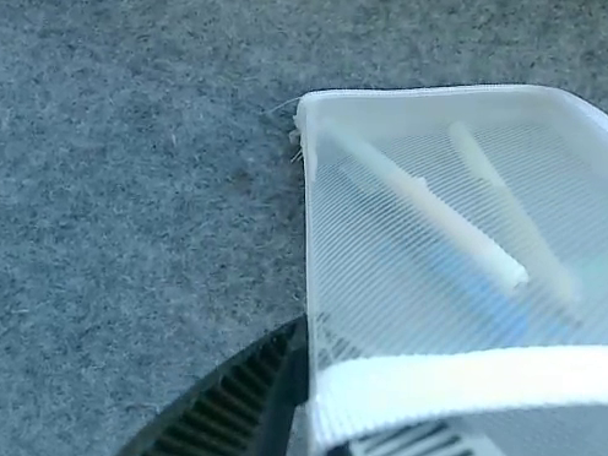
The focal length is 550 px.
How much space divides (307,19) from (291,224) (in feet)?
0.363

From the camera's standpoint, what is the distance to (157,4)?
30.4 centimetres

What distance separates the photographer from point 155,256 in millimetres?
267

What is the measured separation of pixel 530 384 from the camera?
0.097 meters

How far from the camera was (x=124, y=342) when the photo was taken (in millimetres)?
258

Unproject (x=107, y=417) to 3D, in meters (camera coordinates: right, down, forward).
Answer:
(-0.088, 0.085, 0.250)

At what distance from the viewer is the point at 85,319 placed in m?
0.262

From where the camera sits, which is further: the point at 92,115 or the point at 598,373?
the point at 92,115

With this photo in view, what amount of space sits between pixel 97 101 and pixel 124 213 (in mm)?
63

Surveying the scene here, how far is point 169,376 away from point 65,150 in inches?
4.96

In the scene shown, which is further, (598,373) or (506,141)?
(506,141)

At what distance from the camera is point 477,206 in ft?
0.722

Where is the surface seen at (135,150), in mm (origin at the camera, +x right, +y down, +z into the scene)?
(-84, -39, 283)

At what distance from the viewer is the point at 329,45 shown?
0.947ft

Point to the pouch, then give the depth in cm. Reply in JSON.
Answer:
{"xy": [573, 179], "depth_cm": 22.9}

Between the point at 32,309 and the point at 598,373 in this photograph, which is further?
the point at 32,309

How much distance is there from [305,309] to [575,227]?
0.120 meters

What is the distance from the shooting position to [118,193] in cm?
27.8
